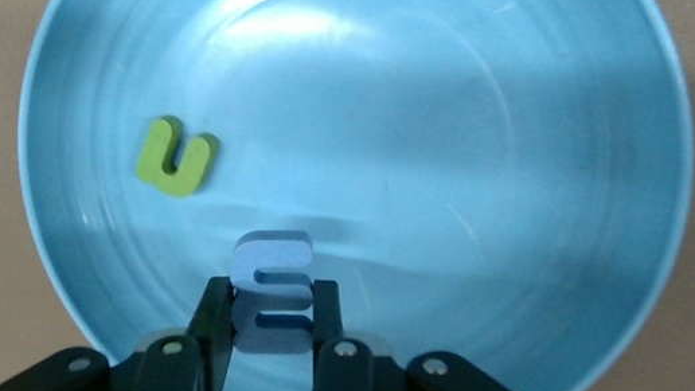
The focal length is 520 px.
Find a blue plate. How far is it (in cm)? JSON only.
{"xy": [426, 62], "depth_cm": 16.6}
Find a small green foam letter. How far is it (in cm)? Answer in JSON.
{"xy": [179, 180], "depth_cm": 17.6}
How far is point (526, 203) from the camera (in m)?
0.17
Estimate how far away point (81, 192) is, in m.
0.18
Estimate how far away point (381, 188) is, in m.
0.17
